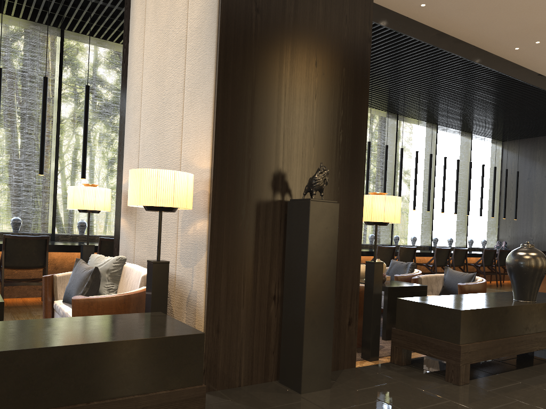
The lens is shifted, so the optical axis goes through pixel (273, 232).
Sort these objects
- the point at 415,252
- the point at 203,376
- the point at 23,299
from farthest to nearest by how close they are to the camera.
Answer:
the point at 415,252
the point at 23,299
the point at 203,376

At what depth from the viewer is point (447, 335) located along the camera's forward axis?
3.32 metres

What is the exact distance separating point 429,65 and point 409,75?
0.53m

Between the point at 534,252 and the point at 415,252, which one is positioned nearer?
the point at 534,252

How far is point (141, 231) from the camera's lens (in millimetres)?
4000

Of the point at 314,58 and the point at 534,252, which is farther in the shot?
the point at 534,252

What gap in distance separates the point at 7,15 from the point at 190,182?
236 inches

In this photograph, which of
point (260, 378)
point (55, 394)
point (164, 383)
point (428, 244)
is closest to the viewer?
point (55, 394)

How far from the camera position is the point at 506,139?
1358 cm

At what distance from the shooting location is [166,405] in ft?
6.75

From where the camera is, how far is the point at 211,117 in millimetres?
2952

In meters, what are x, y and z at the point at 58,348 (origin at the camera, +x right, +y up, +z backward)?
(-0.83, -0.45, -1.83)

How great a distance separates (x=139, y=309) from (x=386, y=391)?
167 centimetres

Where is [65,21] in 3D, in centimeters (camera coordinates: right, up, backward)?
(-318, 323, -723)

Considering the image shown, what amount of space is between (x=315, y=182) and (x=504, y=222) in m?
12.6

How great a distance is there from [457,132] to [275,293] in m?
11.3

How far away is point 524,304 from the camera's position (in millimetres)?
3688

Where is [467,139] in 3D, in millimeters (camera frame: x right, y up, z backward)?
(5414, 2592, -13114)

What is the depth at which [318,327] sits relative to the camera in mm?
2967

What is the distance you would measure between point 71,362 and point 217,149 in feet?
4.93

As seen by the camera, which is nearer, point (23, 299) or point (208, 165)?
point (208, 165)

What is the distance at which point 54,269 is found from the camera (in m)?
6.17

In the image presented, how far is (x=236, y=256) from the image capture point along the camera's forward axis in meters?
2.96
